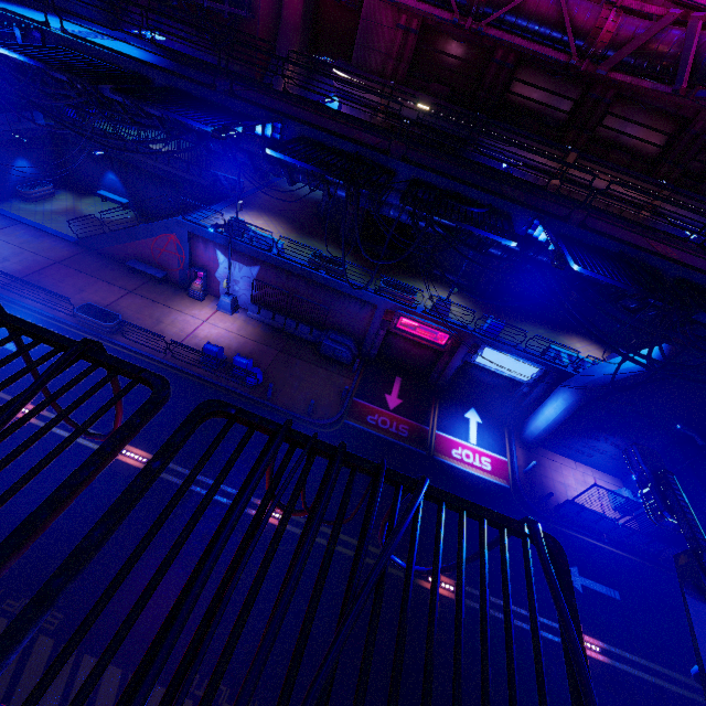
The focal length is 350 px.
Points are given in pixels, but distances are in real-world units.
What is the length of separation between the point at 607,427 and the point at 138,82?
24.8 meters

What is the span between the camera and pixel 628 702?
13.1m

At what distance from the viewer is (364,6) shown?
61.8 feet

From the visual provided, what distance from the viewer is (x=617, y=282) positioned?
8023 mm

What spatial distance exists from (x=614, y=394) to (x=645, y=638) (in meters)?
10.5

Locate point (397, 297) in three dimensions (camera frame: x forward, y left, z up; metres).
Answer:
(20.30, -2.57, 3.20)

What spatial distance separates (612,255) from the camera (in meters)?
9.40

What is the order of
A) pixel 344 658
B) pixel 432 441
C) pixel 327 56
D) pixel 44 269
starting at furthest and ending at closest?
1. pixel 327 56
2. pixel 44 269
3. pixel 432 441
4. pixel 344 658

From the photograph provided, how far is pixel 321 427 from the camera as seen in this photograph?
60.4ft

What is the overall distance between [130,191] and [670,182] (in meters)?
35.3

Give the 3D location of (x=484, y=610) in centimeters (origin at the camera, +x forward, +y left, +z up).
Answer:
(217, -81, -158)

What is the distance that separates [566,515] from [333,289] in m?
17.3

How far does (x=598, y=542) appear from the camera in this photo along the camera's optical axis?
17.8 metres

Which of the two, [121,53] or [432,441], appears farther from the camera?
[432,441]

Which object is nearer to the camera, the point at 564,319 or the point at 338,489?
the point at 338,489

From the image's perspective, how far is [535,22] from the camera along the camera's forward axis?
46.4 feet

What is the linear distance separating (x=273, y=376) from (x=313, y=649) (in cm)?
1215

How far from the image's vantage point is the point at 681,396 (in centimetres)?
1705

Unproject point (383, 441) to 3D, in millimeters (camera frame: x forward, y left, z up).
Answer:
(18812, -1617, -4733)

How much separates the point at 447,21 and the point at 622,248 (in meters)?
13.6

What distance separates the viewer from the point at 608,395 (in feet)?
59.3

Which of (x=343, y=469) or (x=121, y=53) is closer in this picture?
(x=121, y=53)

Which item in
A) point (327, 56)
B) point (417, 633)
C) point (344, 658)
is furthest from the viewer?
point (327, 56)
